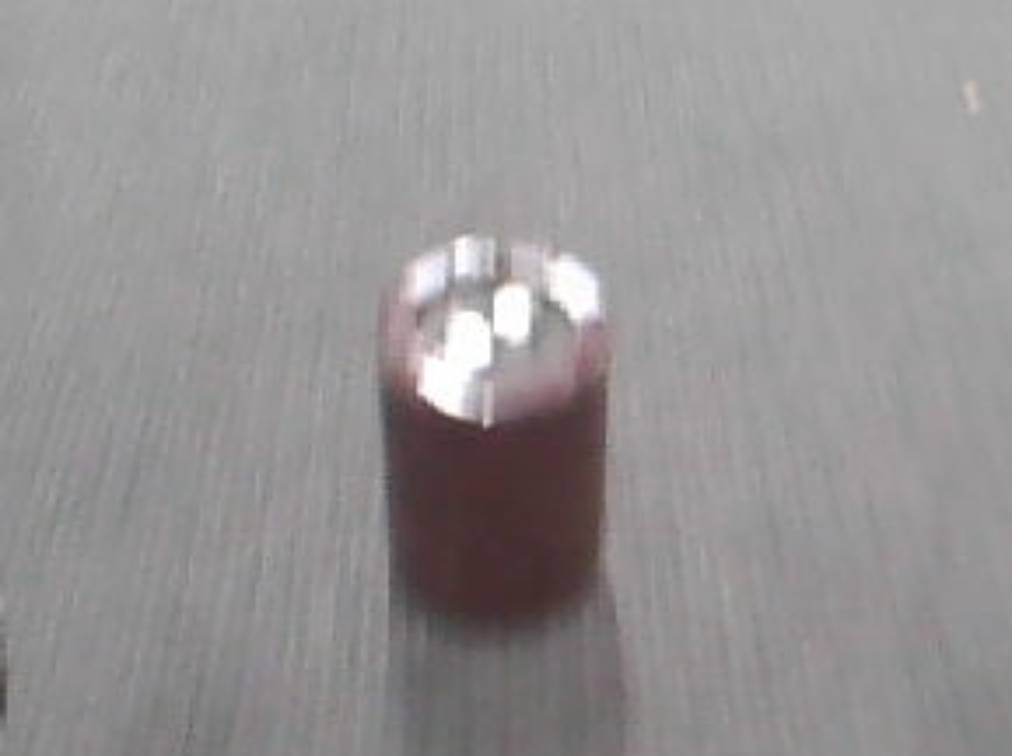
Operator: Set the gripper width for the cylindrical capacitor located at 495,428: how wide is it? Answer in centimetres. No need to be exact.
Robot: That'd be about 3 cm.
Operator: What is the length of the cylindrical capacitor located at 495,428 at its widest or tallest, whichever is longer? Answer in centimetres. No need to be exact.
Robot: Somewhere around 5 cm.
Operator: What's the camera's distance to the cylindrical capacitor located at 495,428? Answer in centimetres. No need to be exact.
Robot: It's 21 cm away.
